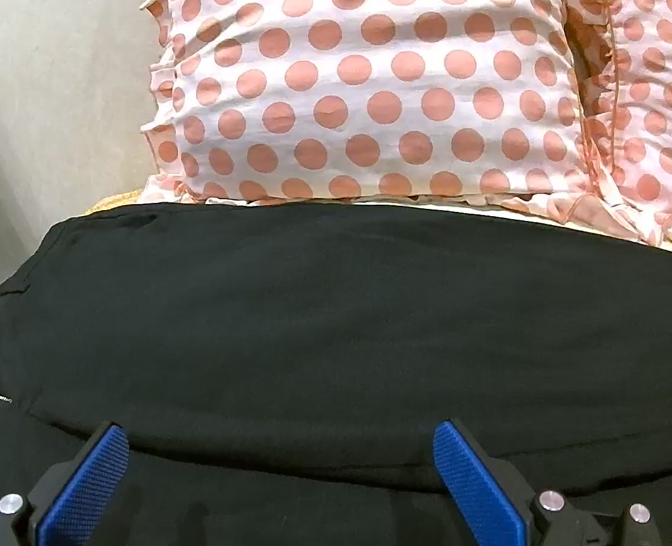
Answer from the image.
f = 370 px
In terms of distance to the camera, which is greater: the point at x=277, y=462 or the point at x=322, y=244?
the point at x=322, y=244
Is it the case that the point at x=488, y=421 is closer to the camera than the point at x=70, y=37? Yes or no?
yes
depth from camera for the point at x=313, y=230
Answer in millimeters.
257 mm
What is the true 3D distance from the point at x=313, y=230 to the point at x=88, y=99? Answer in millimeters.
453 mm
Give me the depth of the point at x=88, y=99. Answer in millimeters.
423 mm
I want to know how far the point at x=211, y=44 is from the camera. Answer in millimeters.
286 mm
